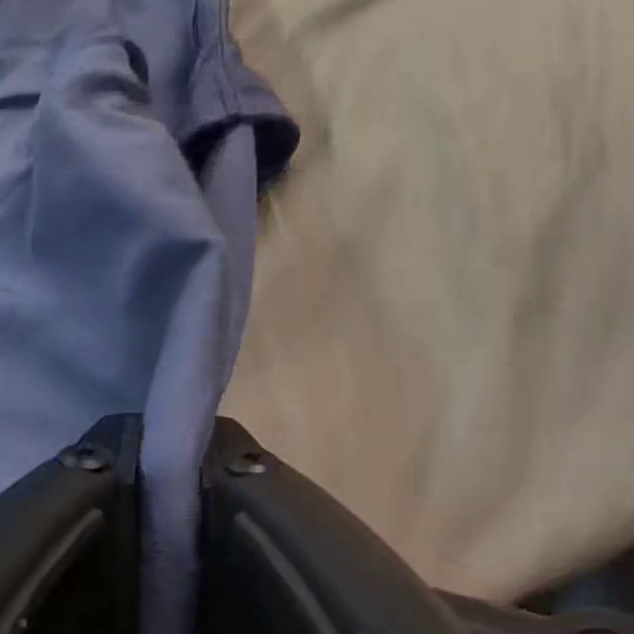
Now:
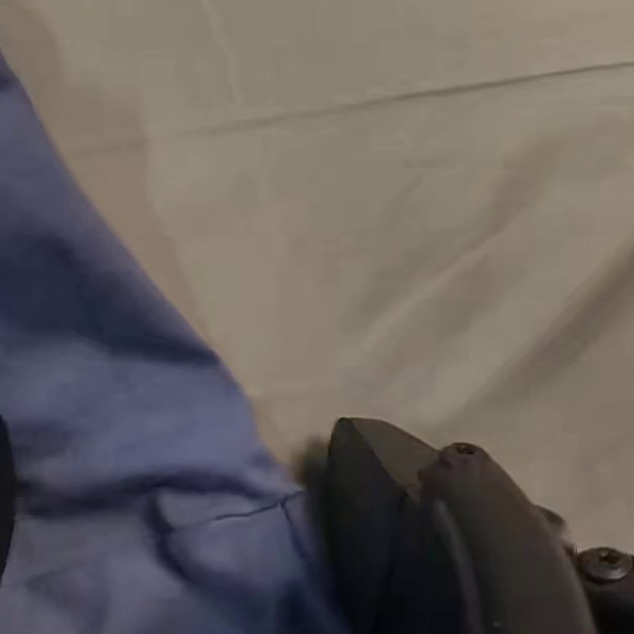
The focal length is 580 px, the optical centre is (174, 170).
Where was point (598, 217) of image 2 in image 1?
out of view
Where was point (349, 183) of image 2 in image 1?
out of view
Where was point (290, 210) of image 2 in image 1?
out of view
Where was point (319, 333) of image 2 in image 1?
out of view
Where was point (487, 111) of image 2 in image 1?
out of view
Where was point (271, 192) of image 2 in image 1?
out of view
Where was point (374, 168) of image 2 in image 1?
out of view
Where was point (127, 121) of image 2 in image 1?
out of view
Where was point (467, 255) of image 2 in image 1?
out of view
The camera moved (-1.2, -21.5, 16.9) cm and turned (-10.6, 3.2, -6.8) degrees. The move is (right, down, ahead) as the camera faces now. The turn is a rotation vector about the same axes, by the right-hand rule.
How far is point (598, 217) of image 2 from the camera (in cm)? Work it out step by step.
Match in image 1: out of view, so can't triangulate
Depth by eye ≈ 11.7 cm
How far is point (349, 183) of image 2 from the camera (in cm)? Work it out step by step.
Match in image 1: out of view, so can't triangulate
Depth by eye ≈ 12.1 cm
